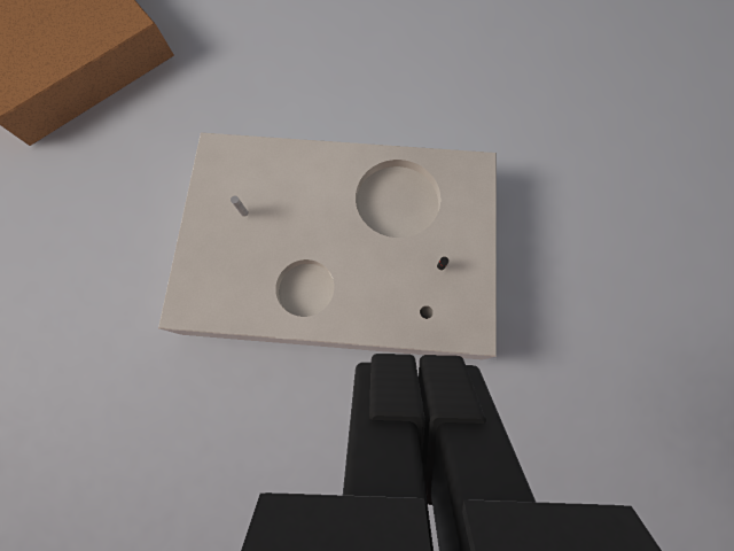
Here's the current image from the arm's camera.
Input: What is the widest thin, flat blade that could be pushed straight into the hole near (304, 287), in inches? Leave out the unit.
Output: 1.2
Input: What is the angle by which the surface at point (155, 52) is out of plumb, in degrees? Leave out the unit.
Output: 0
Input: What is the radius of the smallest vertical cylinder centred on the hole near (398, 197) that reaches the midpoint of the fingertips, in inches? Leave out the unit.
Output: 4.0
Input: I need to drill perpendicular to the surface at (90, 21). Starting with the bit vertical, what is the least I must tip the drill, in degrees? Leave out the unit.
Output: 0
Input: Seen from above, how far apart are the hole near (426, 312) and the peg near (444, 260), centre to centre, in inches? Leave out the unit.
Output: 1.0
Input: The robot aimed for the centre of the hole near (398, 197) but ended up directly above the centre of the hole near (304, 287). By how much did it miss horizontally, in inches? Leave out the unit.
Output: 2.8
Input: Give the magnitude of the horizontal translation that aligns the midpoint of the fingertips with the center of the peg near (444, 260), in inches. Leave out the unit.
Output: 2.7
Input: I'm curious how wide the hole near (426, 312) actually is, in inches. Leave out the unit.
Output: 0.3
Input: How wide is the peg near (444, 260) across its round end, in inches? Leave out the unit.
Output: 0.2
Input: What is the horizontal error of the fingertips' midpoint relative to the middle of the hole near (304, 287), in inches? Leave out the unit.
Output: 2.7
